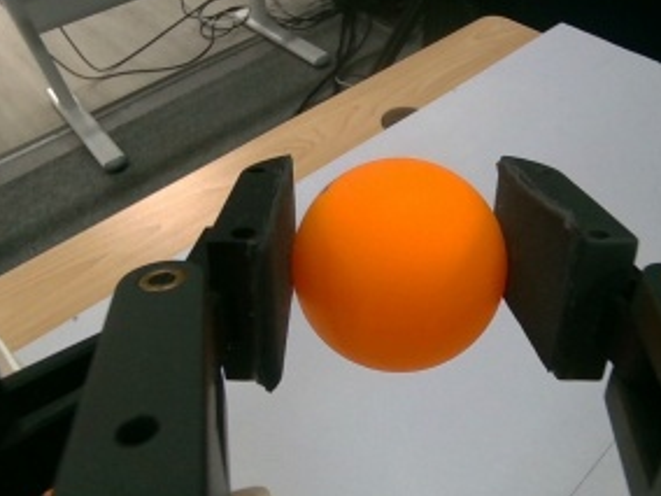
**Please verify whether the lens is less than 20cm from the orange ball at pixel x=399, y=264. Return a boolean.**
True

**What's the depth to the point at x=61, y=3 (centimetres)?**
154.2cm

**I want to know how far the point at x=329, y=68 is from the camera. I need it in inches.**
72.6in

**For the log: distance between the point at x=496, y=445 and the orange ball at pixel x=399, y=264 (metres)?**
0.238m

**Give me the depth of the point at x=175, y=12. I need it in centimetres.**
223.4cm

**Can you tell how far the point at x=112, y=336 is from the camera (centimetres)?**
6.7cm

